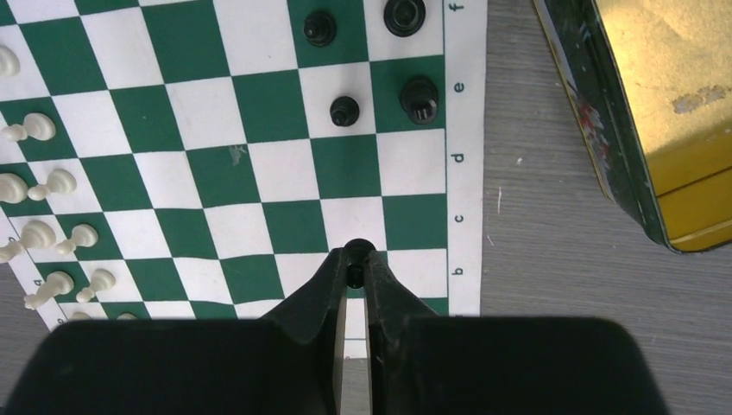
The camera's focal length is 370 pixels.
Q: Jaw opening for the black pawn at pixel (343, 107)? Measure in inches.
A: Close to 0.6 in.
